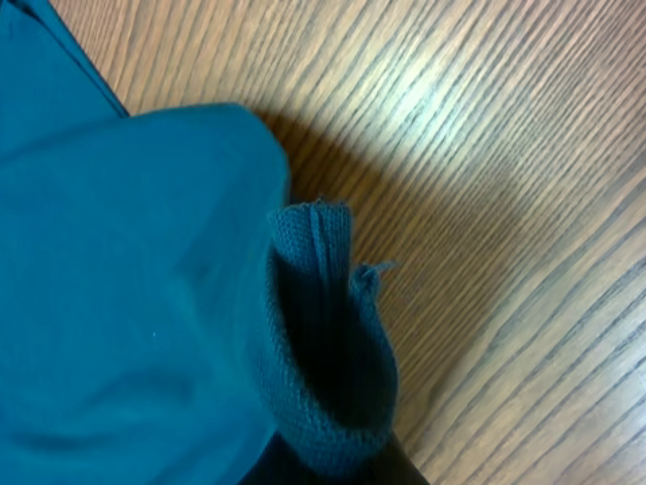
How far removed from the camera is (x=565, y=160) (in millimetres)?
188

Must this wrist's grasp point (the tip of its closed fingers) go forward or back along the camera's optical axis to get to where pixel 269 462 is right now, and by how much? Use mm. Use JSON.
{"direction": "back", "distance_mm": 35}

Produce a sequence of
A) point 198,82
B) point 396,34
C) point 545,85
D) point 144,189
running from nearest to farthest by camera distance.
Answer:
point 545,85, point 396,34, point 198,82, point 144,189

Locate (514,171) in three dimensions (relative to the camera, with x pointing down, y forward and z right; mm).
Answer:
(-32, 197, 88)

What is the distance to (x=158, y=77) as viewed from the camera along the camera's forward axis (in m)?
0.273

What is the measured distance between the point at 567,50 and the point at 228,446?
0.304 m

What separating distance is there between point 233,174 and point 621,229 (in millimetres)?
199

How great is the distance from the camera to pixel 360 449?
61 millimetres

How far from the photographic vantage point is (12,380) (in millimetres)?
417

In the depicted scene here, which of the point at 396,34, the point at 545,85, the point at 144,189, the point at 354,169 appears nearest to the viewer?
the point at 545,85

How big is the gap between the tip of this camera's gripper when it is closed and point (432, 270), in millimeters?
142

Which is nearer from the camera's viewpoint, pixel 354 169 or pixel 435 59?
pixel 435 59

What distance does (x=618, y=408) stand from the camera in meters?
0.200

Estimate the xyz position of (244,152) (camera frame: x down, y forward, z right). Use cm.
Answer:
(-5.1, 25.0, -4.5)

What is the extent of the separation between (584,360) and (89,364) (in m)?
0.356

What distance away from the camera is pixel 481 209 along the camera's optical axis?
0.680 ft

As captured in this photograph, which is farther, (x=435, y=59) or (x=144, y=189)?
(x=144, y=189)

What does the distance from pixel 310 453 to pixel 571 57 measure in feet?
0.627

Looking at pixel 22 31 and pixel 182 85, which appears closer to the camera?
pixel 182 85

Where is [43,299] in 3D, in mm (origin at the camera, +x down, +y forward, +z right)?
(48, 371, -235)

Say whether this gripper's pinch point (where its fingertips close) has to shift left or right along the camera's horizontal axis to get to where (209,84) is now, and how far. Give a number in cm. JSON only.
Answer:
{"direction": "left", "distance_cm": 6.9}

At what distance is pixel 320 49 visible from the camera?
225 mm

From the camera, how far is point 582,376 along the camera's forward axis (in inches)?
8.03

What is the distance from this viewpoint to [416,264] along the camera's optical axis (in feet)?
0.746

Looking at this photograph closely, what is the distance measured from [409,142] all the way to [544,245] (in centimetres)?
8.0

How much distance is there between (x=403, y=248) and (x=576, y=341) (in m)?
0.093

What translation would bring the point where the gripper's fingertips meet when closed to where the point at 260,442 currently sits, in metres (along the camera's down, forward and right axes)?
(0.096, 0.190, -0.043)
